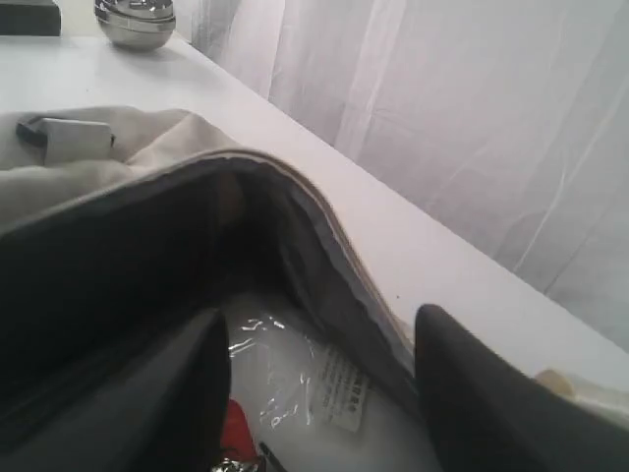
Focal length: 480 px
Q1. For the surface at (22,50) and the label near (340,387), whose distance to the camera is larger?
A1. the surface at (22,50)

Q2. For my depth test, please say which of the surface at (622,139) and the surface at (77,258) is the farther object.
A2. the surface at (622,139)

Q3. Give me the depth of the surface at (391,141). (Unit: centimeters)
A3. ~79cm

Q4. Compute the depth of the surface at (359,399) in camera coordinates. (Unit: centimeters)
A4. ~30cm

Q5. what is distance between the label near (340,387) and the surface at (22,50)
(Unit: centimeters)
A5. ~77cm

Q6. How far does the camera sit from the surface at (381,349), in centimeters?
A6. ~28cm

